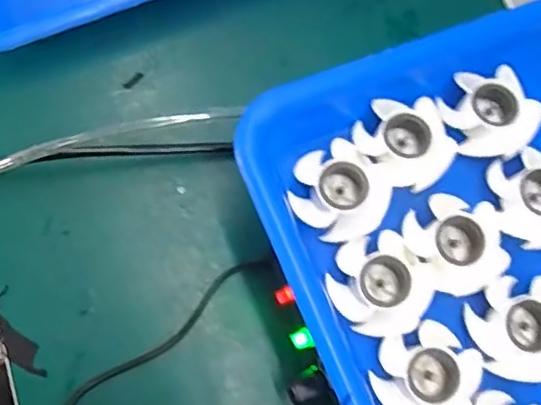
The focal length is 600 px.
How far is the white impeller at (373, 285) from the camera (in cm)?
26.6
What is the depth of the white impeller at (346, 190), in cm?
27.5
